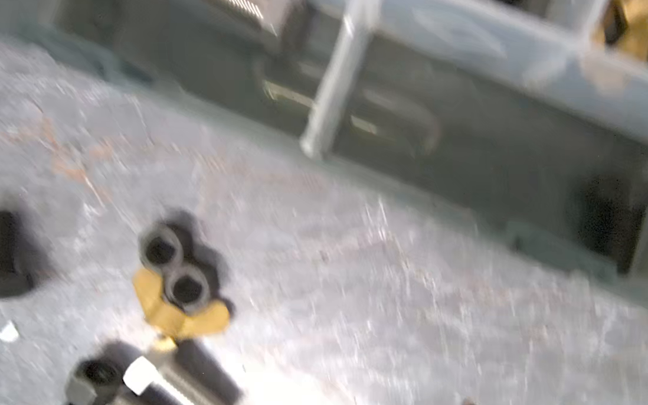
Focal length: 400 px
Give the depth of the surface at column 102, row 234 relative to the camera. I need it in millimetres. 207 millimetres
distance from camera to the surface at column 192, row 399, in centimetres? 19.0 centimetres
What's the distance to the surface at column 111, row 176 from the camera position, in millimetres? 206 millimetres
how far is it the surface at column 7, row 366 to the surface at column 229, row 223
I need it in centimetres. 13.7 centimetres
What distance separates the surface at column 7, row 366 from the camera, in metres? 0.213 metres
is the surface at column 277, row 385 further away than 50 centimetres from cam nope
